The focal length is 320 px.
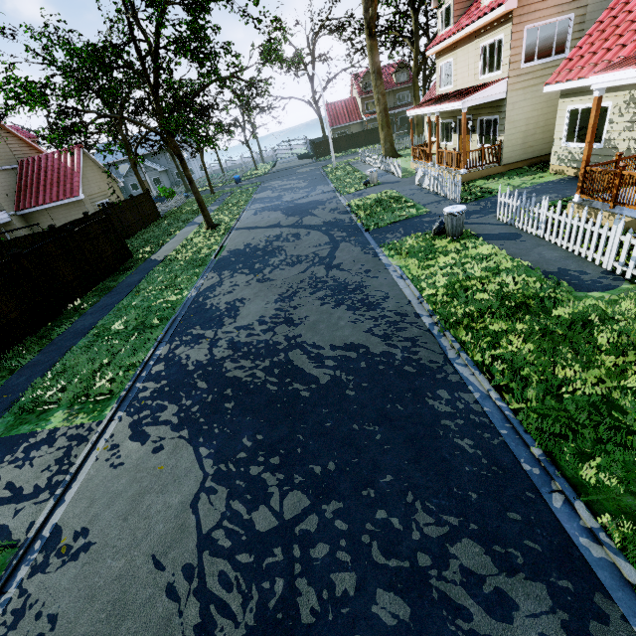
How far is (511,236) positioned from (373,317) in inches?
213

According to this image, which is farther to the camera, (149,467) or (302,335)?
(302,335)

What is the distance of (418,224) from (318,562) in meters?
11.5

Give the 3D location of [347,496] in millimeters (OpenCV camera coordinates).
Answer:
(378, 2299, 4098)

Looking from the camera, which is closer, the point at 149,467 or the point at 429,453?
the point at 429,453

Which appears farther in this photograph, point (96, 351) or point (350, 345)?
point (96, 351)

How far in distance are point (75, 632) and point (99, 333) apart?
8.27 m

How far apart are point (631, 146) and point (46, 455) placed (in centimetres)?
1761

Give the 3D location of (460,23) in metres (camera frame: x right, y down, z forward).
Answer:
(7.16, -14.80, 15.98)

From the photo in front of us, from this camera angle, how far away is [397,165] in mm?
20641

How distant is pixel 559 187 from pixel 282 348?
12.2m

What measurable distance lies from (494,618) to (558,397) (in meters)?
3.10

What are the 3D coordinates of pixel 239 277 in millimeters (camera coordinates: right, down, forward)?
(-2890, -1491, 11781)

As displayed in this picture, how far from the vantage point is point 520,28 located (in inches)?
510

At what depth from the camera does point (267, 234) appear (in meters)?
16.3

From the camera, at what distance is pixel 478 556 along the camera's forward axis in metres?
3.29

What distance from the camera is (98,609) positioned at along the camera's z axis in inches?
143

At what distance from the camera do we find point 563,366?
5.15 m

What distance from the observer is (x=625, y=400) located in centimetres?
417

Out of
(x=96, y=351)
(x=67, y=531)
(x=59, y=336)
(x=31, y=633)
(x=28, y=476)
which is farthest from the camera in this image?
(x=59, y=336)

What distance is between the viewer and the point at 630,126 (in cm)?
1008

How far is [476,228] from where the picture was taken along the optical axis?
1058 cm

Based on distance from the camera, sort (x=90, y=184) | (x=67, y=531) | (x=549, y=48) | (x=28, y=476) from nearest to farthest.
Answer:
(x=67, y=531) → (x=28, y=476) → (x=549, y=48) → (x=90, y=184)
